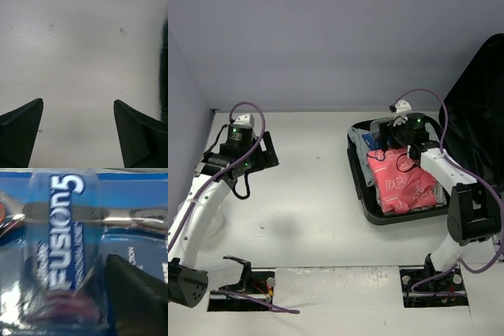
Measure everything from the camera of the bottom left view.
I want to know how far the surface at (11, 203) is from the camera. ~137 mm
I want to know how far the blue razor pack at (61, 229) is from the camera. ~126 mm
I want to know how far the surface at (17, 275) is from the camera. ~131 mm
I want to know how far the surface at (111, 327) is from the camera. ~135 mm
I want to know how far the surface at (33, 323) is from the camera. ~124 mm
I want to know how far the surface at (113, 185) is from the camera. ~160 mm
